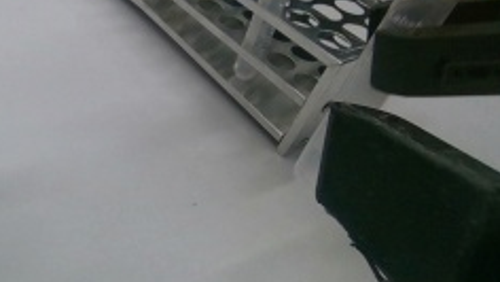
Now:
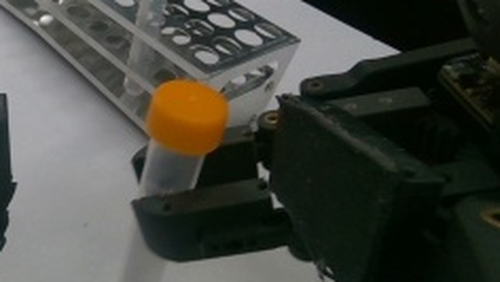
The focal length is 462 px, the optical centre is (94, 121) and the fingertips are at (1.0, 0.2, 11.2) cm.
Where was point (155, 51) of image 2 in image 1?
[277, 34]
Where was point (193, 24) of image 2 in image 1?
[319, 8]
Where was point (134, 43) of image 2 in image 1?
[252, 24]
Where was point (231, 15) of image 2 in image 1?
[359, 3]
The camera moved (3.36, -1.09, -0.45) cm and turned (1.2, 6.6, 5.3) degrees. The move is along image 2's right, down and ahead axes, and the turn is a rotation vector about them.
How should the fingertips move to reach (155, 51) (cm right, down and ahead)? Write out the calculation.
Same point in image 1: (277, 34)
Lens distortion: small
Corrected for the turn = (277, 34) rotated by (-1.2, -6.6, -5.3) degrees = (209, 34)
Disparity in x = 209 - 155 = 54 px
Pixels from centre = 209 - 94 = 115 px
Depth = (focal length · move right - pixels from centre · move ahead) / disparity = (462 · 3.36 - 115 · (-0.45)) / 54 = (1552.32 - (-51.75)) / 54 = 1604.07 / 54 = 29.7 cm
Right of the camera = (x - centre x) · depth / focal length = (155 - 94) · 29.7 / 462 = 3.9 cm
Down from the camera = (y - centre y) · depth / focal length = (51 - 121) · 29.7 / 462 = -4.5 cm
Offset = (right, down, depth) - fingertips = (3.9, -4.5, 29.7) - (1.0, 0.2, 11.2) = (2.9, -4.7, 18.5) cm
Would closing now pinch that exact spot? no
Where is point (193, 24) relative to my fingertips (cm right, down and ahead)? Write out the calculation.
Same point in image 1: (319, 8)
Lens distortion: small
Corrected for the turn = (319, 8) rotated by (-1.2, -6.6, -5.3) degrees = (245, 6)
Disparity in x = 245 - 193 = 52 px
Pixels from centre = 245 - 94 = 151 px
Depth = (focal length · move right - pixels from centre · move ahead) / disparity = (462 · 3.36 - 151 · (-0.45)) / 52 = (1552.32 - (-67.95)) / 52 = 1620.27 / 52 = 31.2 cm
Right of the camera = (x - centre x) · depth / focal length = (193 - 94) · 31.2 / 462 = 6.7 cm
Down from the camera = (y - centre y) · depth / focal length = (24 - 121) · 31.2 / 462 = -6.6 cm
Offset = (right, down, depth) - fingertips = (6.7, -6.6, 31.2) - (1.0, 0.2, 11.2) = (5.7, -6.8, 20.0) cm
Would closing now pinch that exact spot? no
